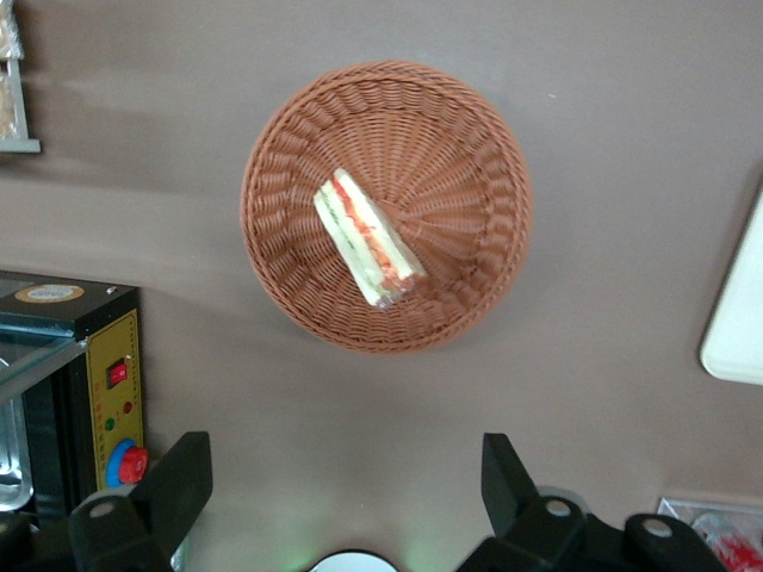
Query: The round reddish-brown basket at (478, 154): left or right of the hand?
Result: Right
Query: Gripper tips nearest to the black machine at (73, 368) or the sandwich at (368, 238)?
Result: The sandwich
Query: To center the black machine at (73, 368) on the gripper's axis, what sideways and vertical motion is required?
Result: 28.6 centimeters to the left, 6.7 centimeters down
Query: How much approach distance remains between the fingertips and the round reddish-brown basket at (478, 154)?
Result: 34.3 centimeters
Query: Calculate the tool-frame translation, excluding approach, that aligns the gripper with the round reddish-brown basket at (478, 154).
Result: 11.2 centimeters to the right, 14.1 centimeters up
